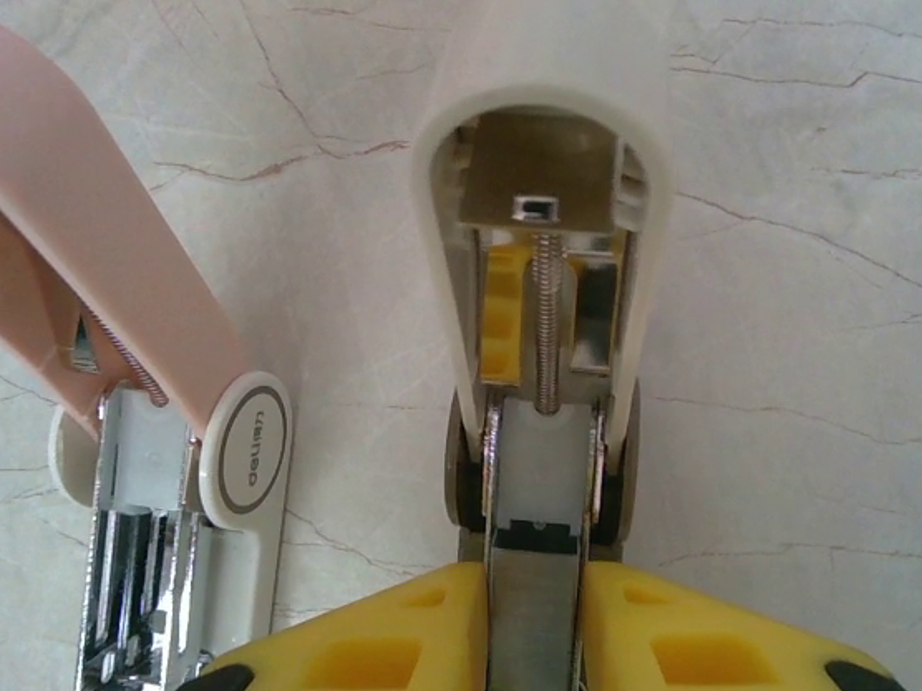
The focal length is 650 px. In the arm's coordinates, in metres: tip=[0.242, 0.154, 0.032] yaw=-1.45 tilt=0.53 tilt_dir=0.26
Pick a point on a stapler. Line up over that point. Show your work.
Stapler: pixel (171, 434)
Where the gripper would land: (533, 597)
Offset right in the image ≈ -0.056 m
Offset up in the image ≈ 0.024 m
Image right, in the arm's axes = (cos(yaw), sin(yaw)) = (cos(-1.45), sin(-1.45)) = (0.121, -0.993)
Image up, in the arm's axes = (-sin(yaw), cos(yaw)) = (0.993, 0.121)
Move = offset right × image right + offset up × image up = -0.056 × (0.121, -0.993) + 0.024 × (0.993, 0.121) = (0.017, 0.059) m
New position = tip + move = (0.242, 0.154) + (0.017, 0.059) = (0.259, 0.213) m
Distance to move = √(0.017² + 0.059²) = 0.061 m
Lined up before the move (within 0.02 m)? 0.061 ≥ 0.02, so no
